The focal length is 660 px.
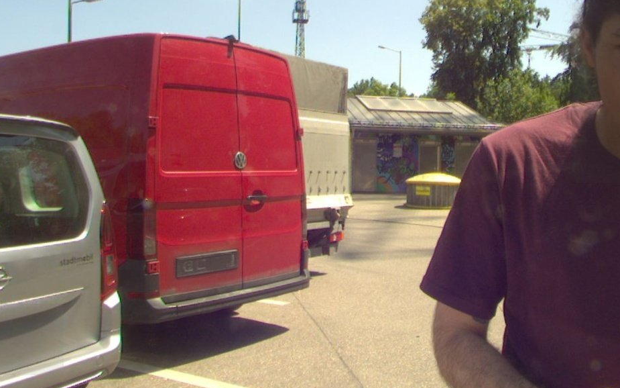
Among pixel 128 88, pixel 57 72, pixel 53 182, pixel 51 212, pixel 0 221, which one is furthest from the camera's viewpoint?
pixel 57 72

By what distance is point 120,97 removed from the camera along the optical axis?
515 centimetres

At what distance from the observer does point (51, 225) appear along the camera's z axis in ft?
12.0

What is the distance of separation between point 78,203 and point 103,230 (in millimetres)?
263

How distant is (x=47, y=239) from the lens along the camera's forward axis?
12.1ft

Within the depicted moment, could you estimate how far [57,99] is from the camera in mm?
5687

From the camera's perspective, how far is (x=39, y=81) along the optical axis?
587cm

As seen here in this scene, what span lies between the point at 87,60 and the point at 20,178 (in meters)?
1.49

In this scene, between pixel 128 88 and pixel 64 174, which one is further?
pixel 128 88

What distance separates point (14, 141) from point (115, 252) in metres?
0.86

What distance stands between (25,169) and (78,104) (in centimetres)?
191

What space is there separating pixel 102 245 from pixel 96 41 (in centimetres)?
212

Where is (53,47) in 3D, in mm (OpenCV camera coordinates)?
(-2369, -1235, 5823)

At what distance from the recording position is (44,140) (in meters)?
3.76

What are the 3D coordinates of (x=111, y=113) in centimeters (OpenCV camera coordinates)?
(-165, -60, 517)

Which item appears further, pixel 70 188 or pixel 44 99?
pixel 44 99

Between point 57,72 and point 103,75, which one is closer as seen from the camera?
point 103,75

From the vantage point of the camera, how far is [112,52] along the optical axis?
5275 mm

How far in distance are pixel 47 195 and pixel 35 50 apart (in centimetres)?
286

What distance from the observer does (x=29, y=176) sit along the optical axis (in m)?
4.28

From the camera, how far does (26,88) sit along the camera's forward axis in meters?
6.01

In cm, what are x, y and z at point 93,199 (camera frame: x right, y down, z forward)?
(-136, 3, 397)

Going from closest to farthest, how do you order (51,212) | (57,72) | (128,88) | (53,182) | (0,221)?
1. (0,221)
2. (53,182)
3. (51,212)
4. (128,88)
5. (57,72)
